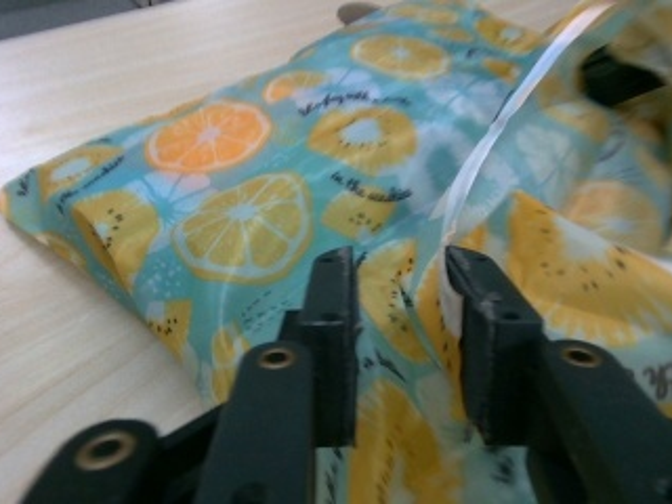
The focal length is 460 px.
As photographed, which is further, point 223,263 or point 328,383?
point 223,263

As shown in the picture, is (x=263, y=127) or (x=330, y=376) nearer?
(x=330, y=376)

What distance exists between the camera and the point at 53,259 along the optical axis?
0.21 m

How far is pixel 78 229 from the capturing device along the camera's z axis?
18.6 cm

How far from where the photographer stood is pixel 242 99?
21.3cm

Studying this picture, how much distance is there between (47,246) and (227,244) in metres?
0.10

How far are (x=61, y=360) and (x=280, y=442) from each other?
16.3 centimetres

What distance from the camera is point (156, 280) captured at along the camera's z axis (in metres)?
0.17

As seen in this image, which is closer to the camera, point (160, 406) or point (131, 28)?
point (160, 406)

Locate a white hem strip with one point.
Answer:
(519, 97)

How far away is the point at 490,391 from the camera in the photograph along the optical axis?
0.08m

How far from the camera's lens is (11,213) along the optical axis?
209 millimetres

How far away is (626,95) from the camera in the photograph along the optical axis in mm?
225

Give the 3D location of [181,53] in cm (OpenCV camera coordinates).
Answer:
(-10.3, -13.3, 31.1)

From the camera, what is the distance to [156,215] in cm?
17.9

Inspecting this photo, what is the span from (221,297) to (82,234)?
0.07 m

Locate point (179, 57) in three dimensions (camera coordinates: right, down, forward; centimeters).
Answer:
(-10.3, -12.9, 30.7)

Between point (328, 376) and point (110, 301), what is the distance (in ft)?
0.50
